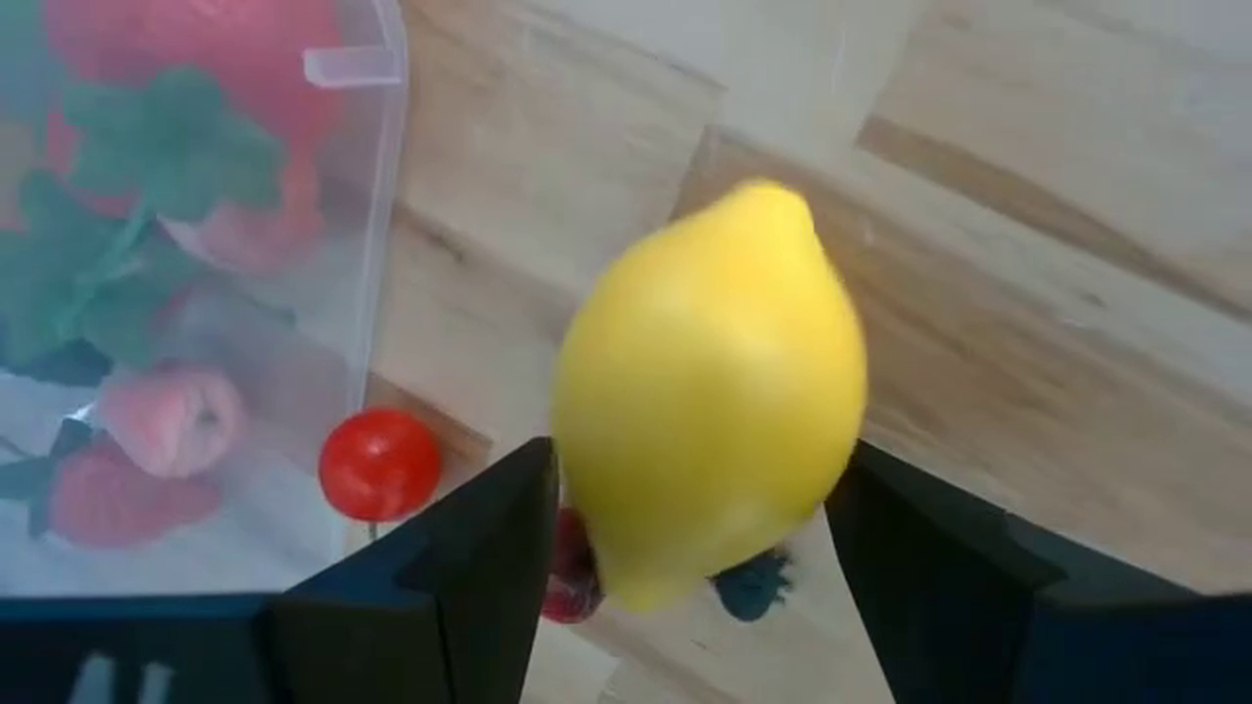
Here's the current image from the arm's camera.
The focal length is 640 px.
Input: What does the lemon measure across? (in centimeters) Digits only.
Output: 5.0
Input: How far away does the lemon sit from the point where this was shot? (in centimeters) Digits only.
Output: 8.5
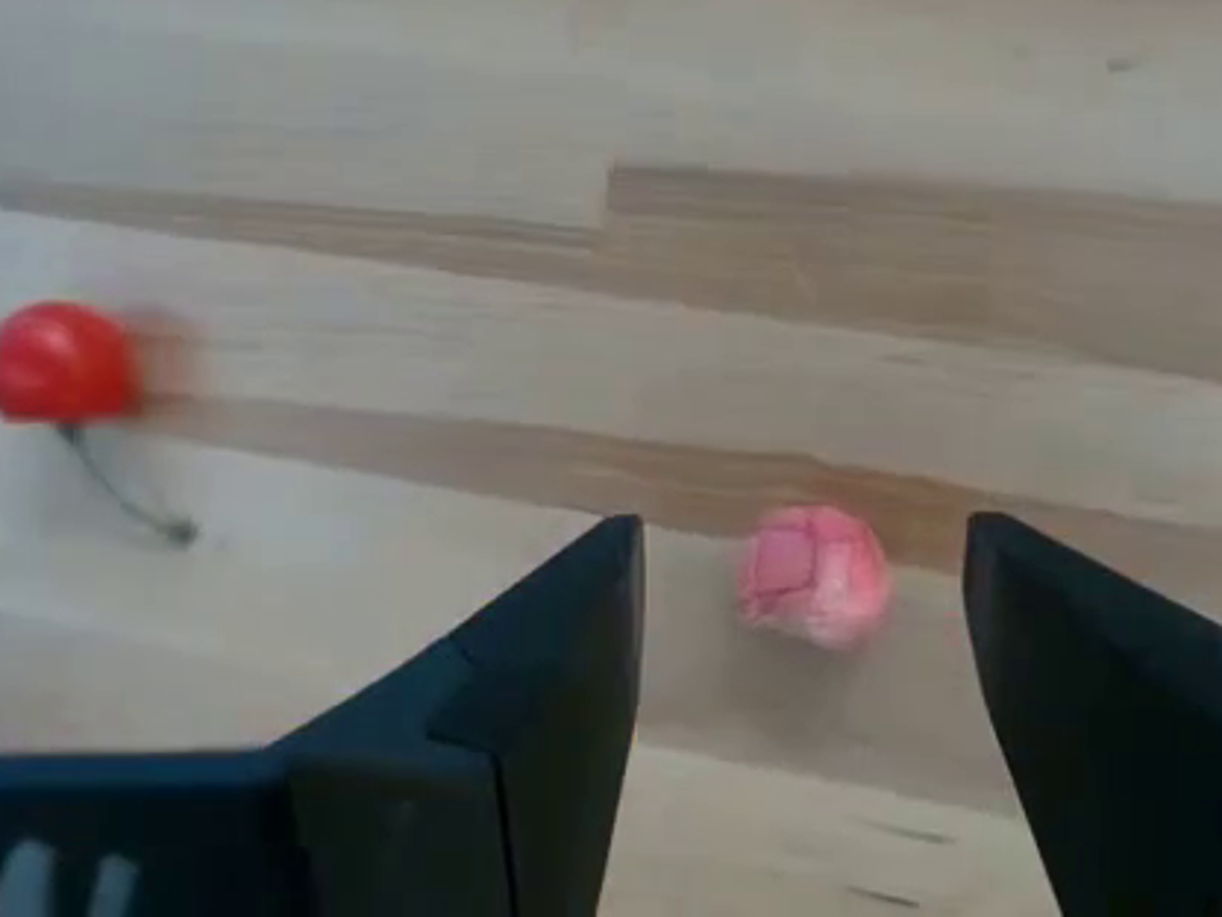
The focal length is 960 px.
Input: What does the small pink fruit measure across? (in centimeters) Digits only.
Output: 2.8
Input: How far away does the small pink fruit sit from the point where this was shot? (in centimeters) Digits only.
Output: 16.8
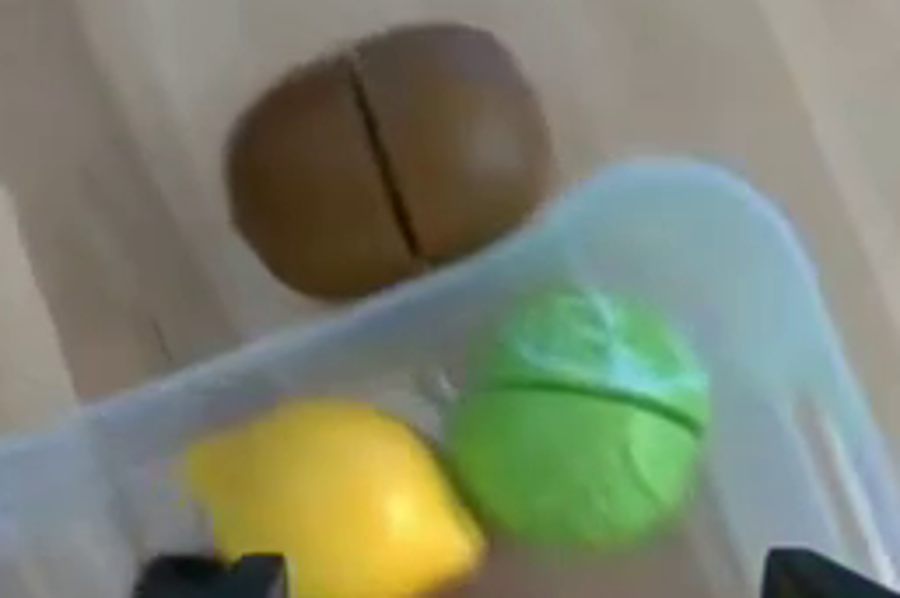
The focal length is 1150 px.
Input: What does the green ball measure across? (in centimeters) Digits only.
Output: 4.8
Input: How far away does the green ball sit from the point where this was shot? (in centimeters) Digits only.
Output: 21.1
